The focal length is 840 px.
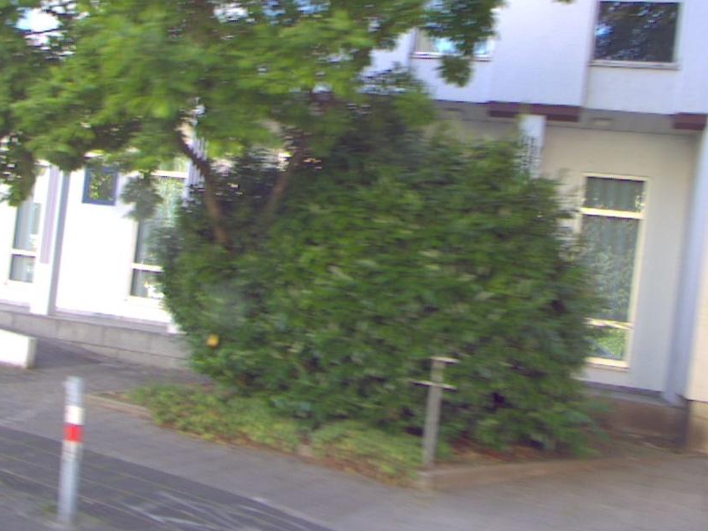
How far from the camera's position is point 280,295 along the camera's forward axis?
7540 millimetres

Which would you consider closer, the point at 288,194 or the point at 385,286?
the point at 385,286

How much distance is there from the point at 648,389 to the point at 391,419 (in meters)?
6.10

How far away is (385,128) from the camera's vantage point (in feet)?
25.8

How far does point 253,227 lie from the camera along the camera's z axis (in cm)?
884

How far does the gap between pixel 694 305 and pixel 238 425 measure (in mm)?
6002

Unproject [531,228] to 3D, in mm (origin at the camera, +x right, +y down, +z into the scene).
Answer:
(1551, -305, 7417)

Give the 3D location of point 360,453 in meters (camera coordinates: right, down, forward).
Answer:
(0.05, 1.55, 7.15)

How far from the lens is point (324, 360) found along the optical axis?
7291 mm

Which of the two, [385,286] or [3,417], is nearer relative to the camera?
[385,286]

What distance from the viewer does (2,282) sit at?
582 inches

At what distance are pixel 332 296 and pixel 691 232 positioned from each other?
6.40 metres

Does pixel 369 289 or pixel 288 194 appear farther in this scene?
pixel 288 194

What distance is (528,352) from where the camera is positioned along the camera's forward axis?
7584 millimetres

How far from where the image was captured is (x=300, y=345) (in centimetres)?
763

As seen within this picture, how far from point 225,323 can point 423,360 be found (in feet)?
7.11

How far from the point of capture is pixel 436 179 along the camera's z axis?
24.9 ft

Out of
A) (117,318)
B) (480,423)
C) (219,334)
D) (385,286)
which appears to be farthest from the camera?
(117,318)

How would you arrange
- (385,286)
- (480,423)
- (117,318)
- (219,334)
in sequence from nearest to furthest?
(385,286) → (480,423) → (219,334) → (117,318)

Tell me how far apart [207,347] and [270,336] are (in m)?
1.07

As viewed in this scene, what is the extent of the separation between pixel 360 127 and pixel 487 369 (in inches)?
110

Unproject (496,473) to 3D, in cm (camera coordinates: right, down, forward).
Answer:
(127, 179, 744)

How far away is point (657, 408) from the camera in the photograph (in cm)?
1070
